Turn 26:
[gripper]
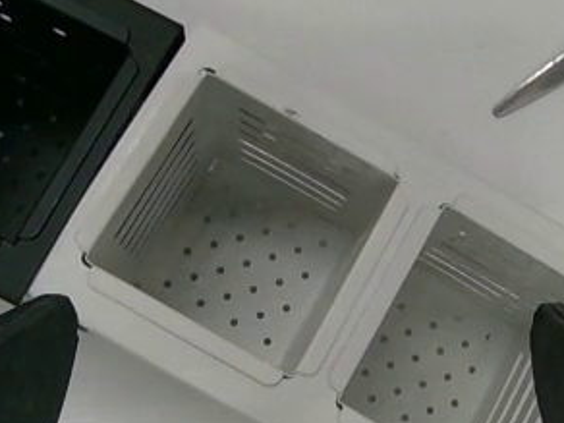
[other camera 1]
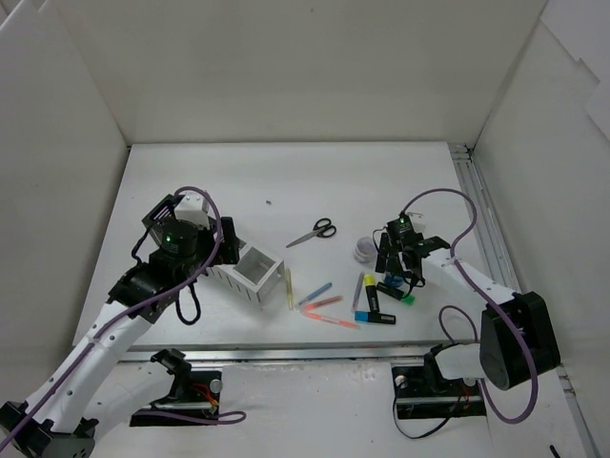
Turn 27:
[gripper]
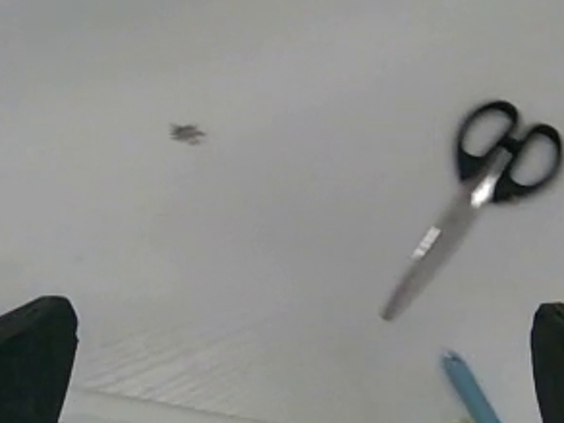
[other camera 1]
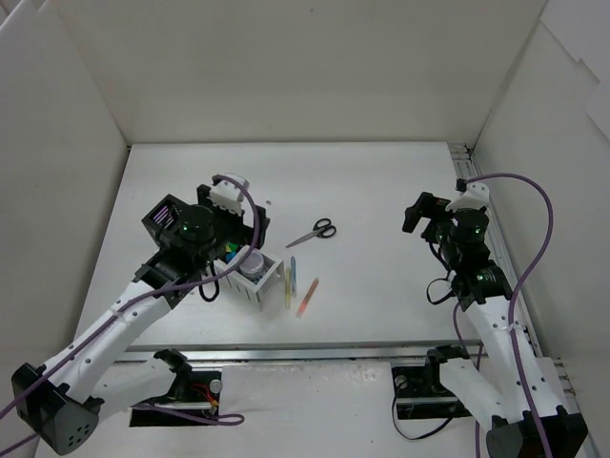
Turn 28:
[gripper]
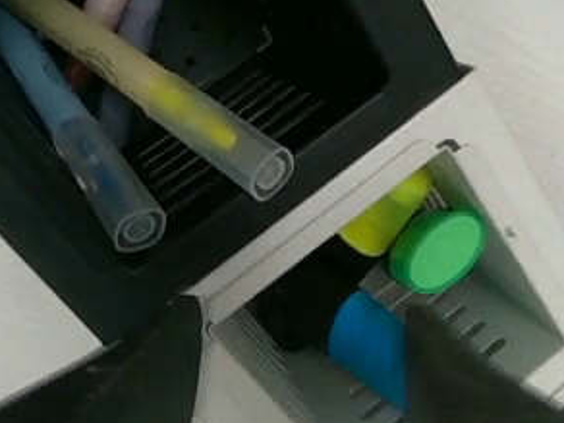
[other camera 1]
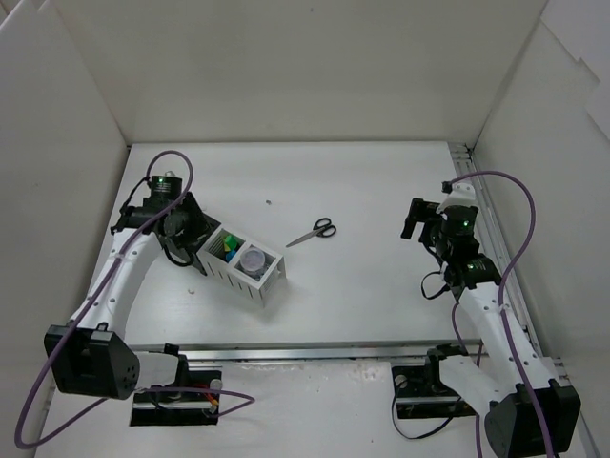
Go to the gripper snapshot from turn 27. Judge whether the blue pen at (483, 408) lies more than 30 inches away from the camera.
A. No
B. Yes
A.
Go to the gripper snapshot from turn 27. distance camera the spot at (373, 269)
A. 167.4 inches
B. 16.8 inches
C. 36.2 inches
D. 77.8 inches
B.
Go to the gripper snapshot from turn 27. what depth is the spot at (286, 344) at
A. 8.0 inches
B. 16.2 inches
B.
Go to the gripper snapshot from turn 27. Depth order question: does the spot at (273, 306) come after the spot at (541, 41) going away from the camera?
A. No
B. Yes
A.
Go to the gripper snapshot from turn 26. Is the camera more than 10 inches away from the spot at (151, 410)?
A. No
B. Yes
B.
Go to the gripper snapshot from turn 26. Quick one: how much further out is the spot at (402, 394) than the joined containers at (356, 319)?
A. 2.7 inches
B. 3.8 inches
B.
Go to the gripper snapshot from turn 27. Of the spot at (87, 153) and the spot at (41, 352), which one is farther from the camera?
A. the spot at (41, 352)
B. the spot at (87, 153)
B.
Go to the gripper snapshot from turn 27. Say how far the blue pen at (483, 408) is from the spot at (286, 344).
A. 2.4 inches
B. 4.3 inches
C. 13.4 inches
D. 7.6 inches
B.
